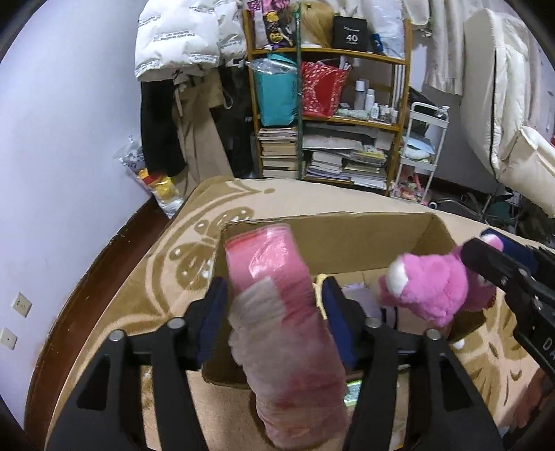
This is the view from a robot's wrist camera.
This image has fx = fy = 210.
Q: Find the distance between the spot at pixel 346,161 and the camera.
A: around 100.3 cm
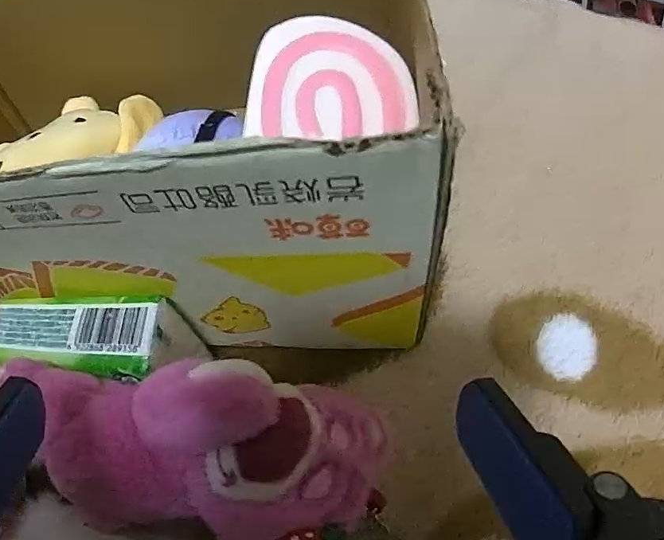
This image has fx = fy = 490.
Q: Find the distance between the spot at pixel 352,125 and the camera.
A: around 13.7 cm
